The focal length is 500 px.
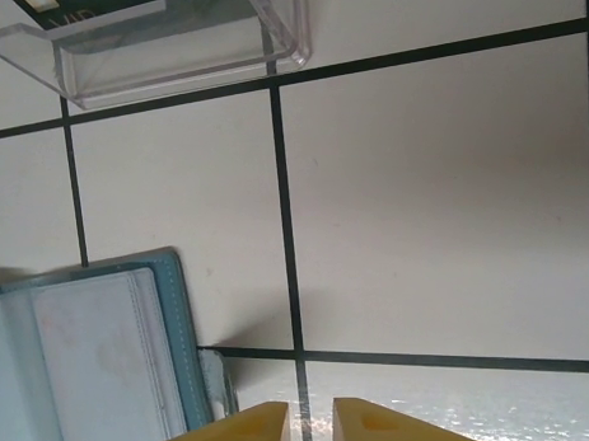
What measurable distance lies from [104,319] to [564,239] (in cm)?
17.5

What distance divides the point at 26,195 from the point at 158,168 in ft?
0.25

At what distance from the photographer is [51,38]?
0.546ft

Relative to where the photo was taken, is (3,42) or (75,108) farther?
(75,108)

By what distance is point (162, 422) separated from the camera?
205mm

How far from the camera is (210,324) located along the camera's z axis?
0.20m

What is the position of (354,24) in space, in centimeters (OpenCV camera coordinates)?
(2.0, -6.4, 16.7)

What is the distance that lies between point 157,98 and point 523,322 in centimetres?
15.6

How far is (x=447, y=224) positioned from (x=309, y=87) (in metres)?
0.07

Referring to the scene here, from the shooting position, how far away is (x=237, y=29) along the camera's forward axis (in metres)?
0.18

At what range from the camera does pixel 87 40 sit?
186 mm

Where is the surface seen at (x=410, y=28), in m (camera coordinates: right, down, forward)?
(0.037, -0.061, 0.161)

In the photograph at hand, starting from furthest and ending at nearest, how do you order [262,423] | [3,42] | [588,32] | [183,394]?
[183,394]
[3,42]
[588,32]
[262,423]

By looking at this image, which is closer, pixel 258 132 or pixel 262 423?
pixel 262 423

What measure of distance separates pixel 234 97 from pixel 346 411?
134 mm

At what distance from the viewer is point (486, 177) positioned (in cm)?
15.5

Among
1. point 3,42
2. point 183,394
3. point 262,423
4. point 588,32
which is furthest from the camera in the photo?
point 183,394

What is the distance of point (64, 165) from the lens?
22.2 centimetres

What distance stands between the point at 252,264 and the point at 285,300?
1.8 centimetres

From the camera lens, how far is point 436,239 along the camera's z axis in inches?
6.41

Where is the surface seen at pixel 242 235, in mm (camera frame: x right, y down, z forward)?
(-20, 6, 191)

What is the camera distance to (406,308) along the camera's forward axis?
169mm

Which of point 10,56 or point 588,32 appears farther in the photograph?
point 10,56
